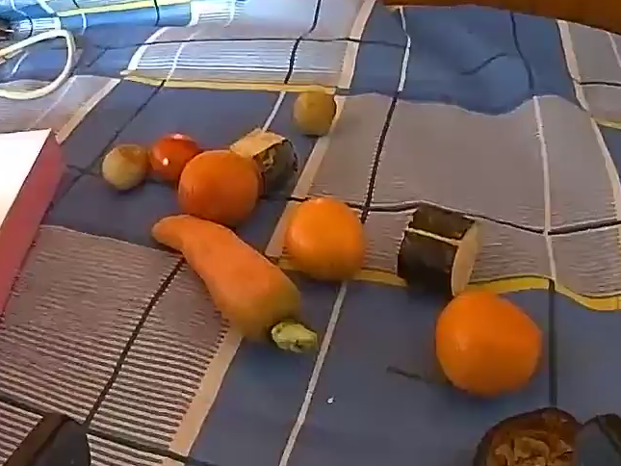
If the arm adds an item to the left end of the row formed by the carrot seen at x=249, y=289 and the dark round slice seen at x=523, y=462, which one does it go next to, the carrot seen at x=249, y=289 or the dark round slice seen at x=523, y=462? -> the carrot
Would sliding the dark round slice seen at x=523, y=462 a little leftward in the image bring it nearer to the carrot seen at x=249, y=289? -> yes
